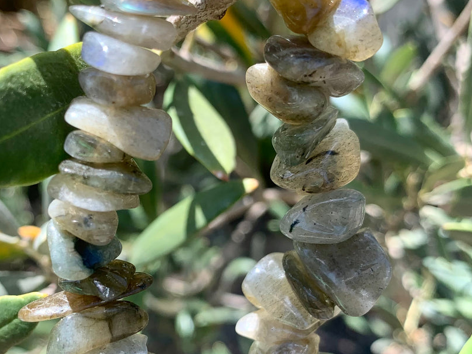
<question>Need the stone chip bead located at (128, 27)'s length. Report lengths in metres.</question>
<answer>Approx. 0.012 metres.</answer>
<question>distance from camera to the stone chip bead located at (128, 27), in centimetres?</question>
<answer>Approx. 7.7 centimetres.</answer>
